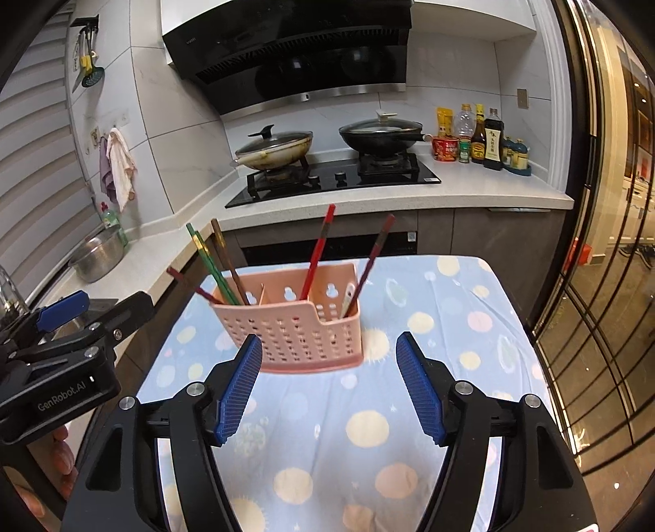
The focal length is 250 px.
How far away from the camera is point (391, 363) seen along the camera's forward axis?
351mm

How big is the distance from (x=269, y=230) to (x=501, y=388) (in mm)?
742

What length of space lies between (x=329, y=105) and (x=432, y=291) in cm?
101.7

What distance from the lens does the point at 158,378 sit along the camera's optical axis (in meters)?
0.368

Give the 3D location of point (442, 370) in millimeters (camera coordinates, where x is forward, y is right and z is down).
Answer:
(85, 43, 36)

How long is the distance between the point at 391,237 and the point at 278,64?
33.69 inches

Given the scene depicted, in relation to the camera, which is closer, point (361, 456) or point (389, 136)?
point (361, 456)

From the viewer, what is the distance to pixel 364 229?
76.4cm

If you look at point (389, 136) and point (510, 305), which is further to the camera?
point (389, 136)

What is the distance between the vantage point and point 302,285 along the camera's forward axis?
0.340 m

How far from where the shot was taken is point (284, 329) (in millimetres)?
304

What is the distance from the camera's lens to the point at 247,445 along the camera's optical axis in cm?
27.2

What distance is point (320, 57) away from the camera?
2.441ft

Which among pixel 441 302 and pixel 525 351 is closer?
pixel 525 351

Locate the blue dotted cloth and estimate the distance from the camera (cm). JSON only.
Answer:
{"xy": [369, 430], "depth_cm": 27.6}

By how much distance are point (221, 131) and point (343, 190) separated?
0.803 meters

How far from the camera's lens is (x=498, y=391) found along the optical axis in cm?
27.1

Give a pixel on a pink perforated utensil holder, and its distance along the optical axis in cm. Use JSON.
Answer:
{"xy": [293, 327], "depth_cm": 29.9}

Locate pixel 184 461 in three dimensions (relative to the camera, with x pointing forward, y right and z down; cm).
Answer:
(4.5, -3.8, 4.9)
